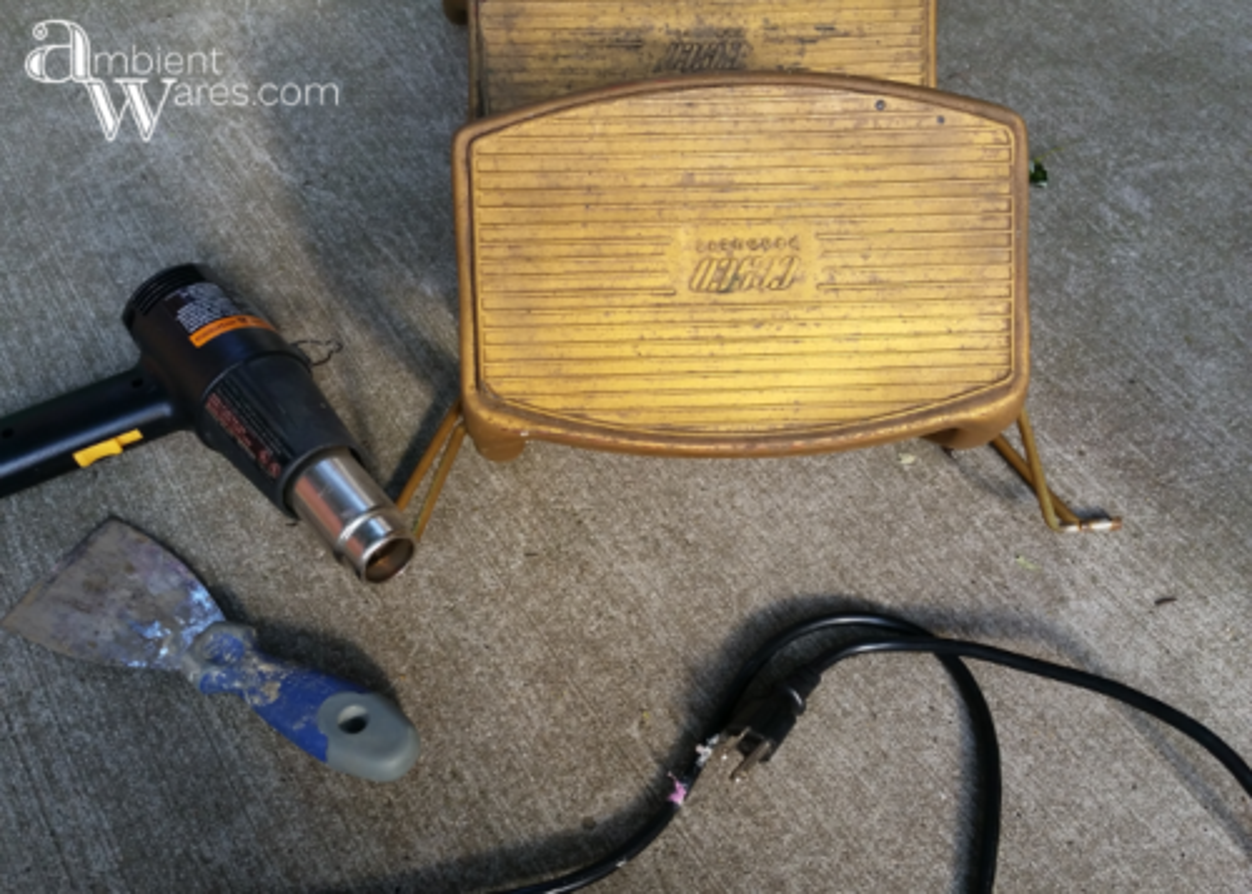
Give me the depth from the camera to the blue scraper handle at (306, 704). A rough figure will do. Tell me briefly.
64 cm.
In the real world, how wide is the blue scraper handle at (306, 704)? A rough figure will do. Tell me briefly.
I'd put it at 4 cm.
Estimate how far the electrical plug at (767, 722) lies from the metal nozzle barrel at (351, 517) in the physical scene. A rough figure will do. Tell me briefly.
Approximately 24 cm.
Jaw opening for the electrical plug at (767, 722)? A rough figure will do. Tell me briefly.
About 3 cm, judging by the image.
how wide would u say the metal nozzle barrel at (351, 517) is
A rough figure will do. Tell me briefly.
It's about 4 cm across.
